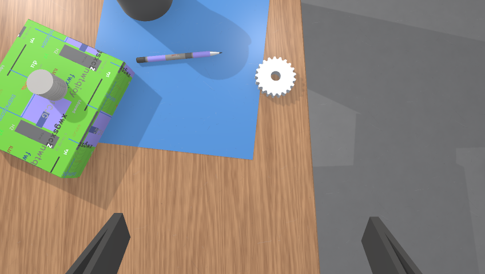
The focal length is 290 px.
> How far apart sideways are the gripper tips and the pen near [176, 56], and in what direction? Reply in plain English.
It comes to 0.107 metres to the left.
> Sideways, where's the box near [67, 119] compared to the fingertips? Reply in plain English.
0.235 metres to the left.
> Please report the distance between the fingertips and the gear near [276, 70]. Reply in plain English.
0.348 metres from the fingertips.
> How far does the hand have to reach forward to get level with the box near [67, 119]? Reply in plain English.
That'd be 0.251 metres.
